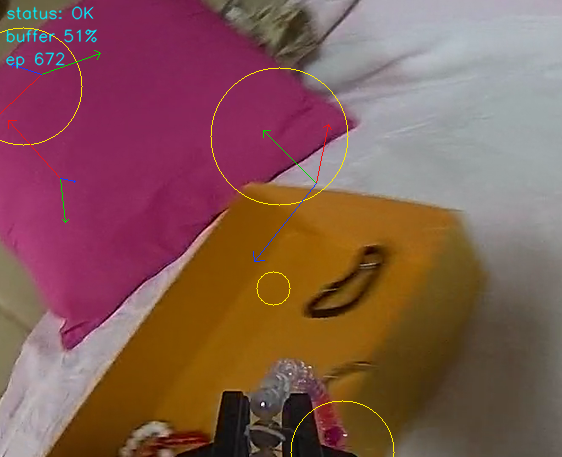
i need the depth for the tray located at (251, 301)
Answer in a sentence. The camera sees the tray located at (251, 301) at a depth of 41.0 cm.
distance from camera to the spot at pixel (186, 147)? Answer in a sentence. The camera is separated from the spot at pixel (186, 147) by 50.9 cm.
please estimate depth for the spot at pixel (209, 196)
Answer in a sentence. The spot at pixel (209, 196) appears at a camera distance of 51.5 cm.
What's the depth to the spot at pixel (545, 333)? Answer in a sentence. The photo places the spot at pixel (545, 333) at a depth of 25.9 cm.
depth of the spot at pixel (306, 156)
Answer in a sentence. Looking through the camera, the spot at pixel (306, 156) is about 53.5 cm away.
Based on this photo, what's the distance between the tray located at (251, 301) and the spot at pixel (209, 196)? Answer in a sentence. The real-world distance between the tray located at (251, 301) and the spot at pixel (209, 196) is approximately 14.6 cm.
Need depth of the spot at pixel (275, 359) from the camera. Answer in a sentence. The distance from the camera to the spot at pixel (275, 359) is 35.1 cm.
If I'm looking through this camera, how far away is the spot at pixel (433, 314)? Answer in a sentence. Seen from the camera, the spot at pixel (433, 314) lies at a depth of 26.1 cm.
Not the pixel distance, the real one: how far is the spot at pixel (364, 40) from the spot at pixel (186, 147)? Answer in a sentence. Going straight from the spot at pixel (364, 40) to the spot at pixel (186, 147) covers 24.8 cm.
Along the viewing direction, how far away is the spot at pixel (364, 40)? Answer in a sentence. The distance between the lens and the spot at pixel (364, 40) is 57.9 cm.
